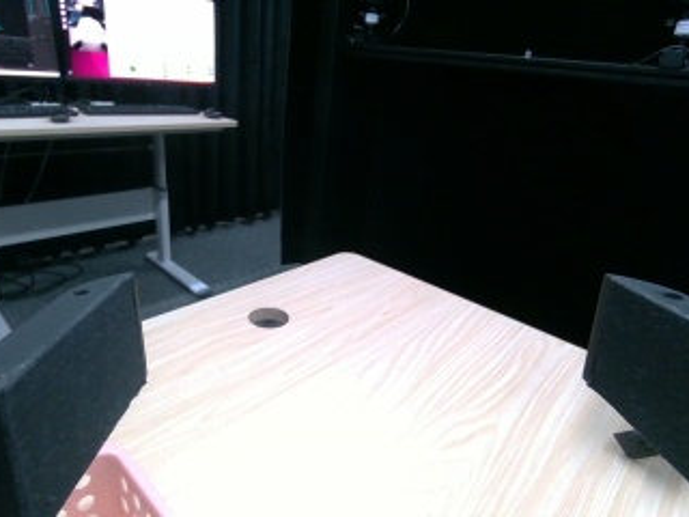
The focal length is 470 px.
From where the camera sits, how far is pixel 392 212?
182.0 cm

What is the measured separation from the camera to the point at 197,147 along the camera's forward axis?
2.489 m

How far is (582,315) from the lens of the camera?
137.8 centimetres

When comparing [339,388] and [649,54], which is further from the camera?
[649,54]

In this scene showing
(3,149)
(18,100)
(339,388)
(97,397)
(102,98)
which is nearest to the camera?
(97,397)

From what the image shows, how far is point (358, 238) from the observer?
6.592 feet

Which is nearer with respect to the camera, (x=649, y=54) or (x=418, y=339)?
(x=418, y=339)

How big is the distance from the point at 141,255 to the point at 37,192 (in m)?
0.567

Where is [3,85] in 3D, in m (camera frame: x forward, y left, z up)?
(1.605, 1.223, 0.622)

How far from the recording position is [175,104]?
2.137 metres

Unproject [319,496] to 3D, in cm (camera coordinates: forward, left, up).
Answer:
(34.9, 1.9, -17.8)

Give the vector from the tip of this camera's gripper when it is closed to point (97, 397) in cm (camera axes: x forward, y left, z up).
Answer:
(-3.9, 4.5, -1.5)

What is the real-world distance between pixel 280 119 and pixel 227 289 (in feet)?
4.032

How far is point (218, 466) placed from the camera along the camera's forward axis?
36.1 cm

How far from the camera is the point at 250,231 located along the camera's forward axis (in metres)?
2.801

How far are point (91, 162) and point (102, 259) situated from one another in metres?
0.493

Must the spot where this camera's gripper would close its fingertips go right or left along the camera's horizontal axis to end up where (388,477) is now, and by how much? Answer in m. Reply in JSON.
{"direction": "right", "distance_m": 0.031}

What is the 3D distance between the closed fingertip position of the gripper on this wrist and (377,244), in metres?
1.808

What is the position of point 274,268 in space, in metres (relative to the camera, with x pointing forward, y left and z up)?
(2.374, 0.359, -0.049)

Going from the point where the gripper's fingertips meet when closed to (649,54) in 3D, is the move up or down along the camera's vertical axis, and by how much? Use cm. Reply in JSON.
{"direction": "up", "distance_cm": 47.9}

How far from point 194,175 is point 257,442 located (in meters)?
2.357

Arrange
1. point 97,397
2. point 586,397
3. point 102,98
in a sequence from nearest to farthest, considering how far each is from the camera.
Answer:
point 97,397 < point 586,397 < point 102,98

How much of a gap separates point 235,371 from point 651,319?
43.5 cm

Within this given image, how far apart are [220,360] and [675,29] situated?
1205 millimetres

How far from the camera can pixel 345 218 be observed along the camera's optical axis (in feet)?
6.291

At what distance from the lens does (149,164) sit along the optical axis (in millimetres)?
2207

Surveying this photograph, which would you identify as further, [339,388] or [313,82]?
[313,82]
